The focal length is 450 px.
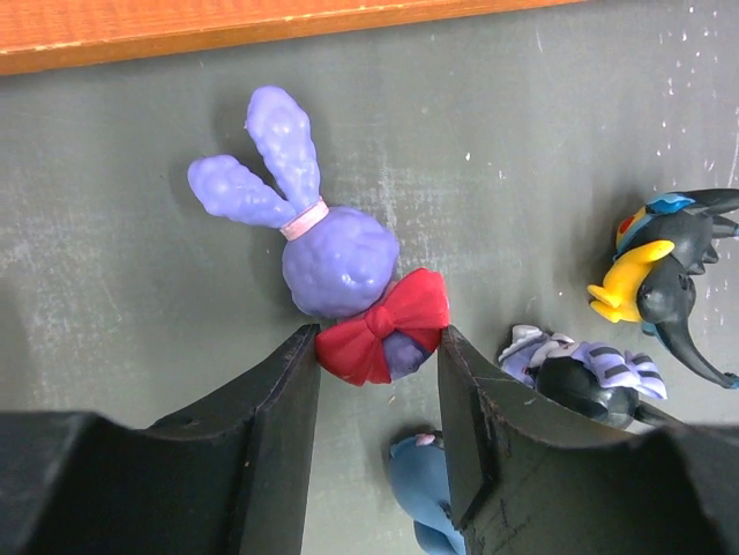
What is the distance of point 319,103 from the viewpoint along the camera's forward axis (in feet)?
0.493

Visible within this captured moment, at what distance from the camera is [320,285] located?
126mm

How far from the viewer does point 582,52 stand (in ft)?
0.595

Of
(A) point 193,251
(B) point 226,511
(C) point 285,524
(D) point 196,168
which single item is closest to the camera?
(B) point 226,511

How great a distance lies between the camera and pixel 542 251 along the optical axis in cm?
18.8

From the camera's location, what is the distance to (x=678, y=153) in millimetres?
206

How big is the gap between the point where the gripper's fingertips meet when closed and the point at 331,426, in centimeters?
4.4

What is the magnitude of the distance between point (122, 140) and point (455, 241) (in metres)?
0.117

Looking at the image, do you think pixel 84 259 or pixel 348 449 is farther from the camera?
pixel 348 449

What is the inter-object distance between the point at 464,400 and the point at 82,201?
12.1 centimetres

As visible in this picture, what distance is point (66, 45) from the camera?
0.342 feet

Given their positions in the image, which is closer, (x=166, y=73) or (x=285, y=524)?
(x=285, y=524)

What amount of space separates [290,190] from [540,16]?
12.6cm

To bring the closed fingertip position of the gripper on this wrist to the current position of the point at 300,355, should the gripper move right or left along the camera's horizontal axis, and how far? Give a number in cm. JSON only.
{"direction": "left", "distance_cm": 2.0}

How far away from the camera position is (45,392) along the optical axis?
0.135 m

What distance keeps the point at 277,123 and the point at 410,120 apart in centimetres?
5.8

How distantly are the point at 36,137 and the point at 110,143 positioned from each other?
0.72 inches

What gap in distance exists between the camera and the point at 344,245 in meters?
0.125

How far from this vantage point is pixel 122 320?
0.140 m

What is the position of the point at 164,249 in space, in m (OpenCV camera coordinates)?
(-0.066, -0.009, 0.141)

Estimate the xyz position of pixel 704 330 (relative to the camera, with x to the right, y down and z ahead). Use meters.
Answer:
(0.169, 0.026, 0.229)

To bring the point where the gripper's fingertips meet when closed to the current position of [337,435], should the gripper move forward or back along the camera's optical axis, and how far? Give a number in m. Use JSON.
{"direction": "forward", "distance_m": 0.020}

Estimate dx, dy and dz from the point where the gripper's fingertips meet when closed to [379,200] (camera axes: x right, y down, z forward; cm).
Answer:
(0.0, -4.7, 1.3)

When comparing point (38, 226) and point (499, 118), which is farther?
point (499, 118)

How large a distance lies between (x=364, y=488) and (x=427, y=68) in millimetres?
160

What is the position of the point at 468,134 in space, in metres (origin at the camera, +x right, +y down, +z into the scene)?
(0.035, -0.054, 0.170)

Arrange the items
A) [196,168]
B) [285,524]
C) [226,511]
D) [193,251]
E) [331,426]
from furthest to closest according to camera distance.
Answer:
[331,426] → [193,251] → [196,168] → [285,524] → [226,511]
